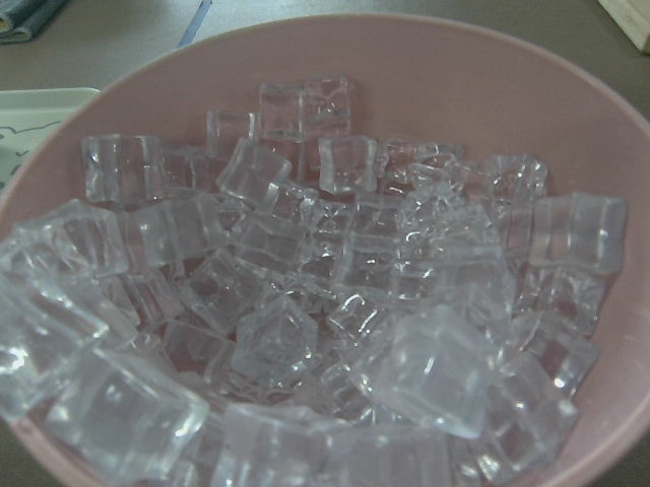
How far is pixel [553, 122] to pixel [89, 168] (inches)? 6.8
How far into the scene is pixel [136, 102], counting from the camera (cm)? 18.9
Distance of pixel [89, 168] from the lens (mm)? 170
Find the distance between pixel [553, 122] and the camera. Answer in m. 0.178
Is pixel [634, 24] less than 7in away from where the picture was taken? No
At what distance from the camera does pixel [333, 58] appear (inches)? 8.4
